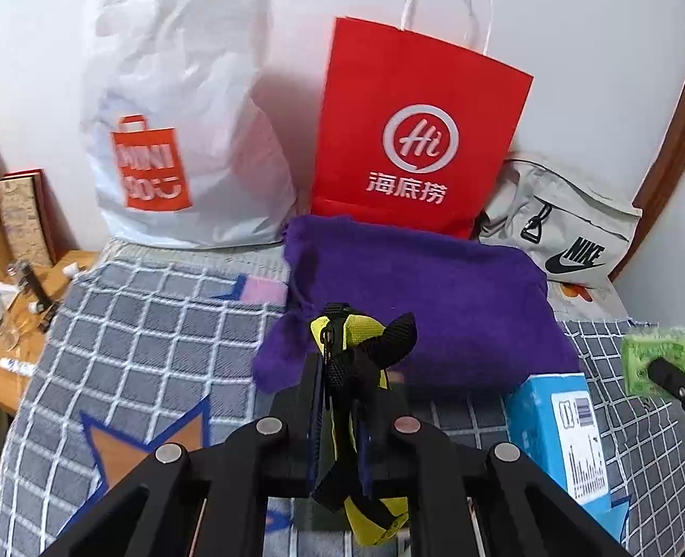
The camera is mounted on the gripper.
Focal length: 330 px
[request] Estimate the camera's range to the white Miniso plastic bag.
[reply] Roughly 0.227 m.
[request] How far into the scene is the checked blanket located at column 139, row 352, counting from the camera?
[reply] Roughly 0.265 m.
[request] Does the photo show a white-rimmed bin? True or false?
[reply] False.
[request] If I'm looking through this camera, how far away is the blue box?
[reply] Roughly 0.217 m.
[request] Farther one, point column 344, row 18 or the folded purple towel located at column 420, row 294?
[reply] The folded purple towel located at column 420, row 294.
